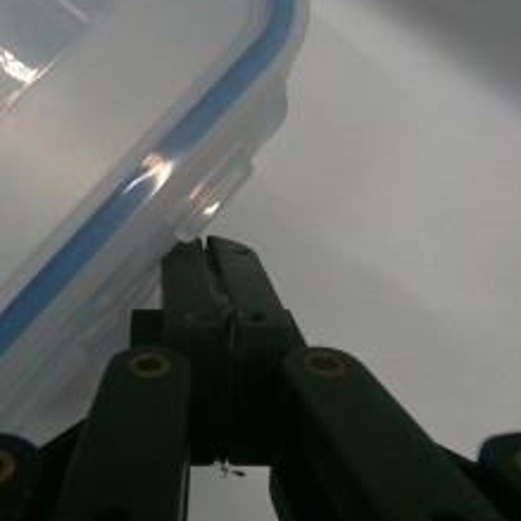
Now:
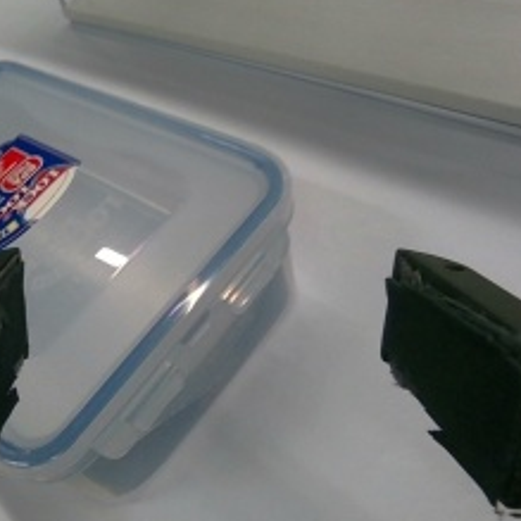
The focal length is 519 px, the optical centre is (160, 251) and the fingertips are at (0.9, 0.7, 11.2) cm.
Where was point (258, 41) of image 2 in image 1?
out of view
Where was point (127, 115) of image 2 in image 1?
out of view
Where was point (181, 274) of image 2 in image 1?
[125, 137]
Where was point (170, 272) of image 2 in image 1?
[100, 130]
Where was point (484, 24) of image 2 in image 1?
out of view
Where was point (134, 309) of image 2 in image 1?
[32, 191]
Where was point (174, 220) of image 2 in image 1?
[98, 35]
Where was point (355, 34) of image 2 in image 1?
out of view
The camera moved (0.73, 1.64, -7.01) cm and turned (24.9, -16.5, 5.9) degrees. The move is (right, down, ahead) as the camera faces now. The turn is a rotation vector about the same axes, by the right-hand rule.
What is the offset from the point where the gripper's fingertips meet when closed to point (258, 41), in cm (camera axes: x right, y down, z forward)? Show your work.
Same point in image 1: out of view, so can't triangulate
Depth ≈ 30.3 cm
Right of the camera = (x - centre x) * depth / focal length = (258 - 160) * 30.3 / 519 = 5.7 cm
Down from the camera = (y - centre y) * depth / focal length = (41 - 251) * 30.3 / 519 = -12.3 cm
Offset = (right, down, depth) - fingertips = (5.7, -12.3, 30.3) - (0.9, 0.7, 11.2) = (4.8, -13.0, 19.1) cm
Between the fingers? no
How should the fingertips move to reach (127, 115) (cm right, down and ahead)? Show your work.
Same point in image 1: out of view, so can't triangulate
Depth ≈ 20.0 cm
Right of the camera = (x - centre x) * depth / focal length = (127 - 160) * 20.0 / 519 = -1.3 cm
Down from the camera = (y - centre y) * depth / focal length = (115 - 251) * 20.0 / 519 = -5.2 cm
Offset = (right, down, depth) - fingertips = (-1.3, -5.2, 20.0) - (0.9, 0.7, 11.2) = (-2.2, -5.9, 8.8) cm
Between the fingers? no
